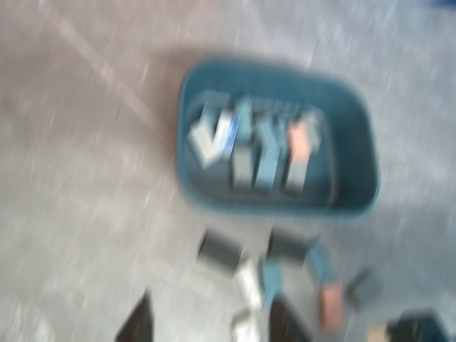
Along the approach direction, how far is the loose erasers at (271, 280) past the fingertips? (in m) 0.16 m
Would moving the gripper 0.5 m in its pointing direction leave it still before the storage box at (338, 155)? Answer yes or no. no
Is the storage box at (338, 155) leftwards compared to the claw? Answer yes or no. no
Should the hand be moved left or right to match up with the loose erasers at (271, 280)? right
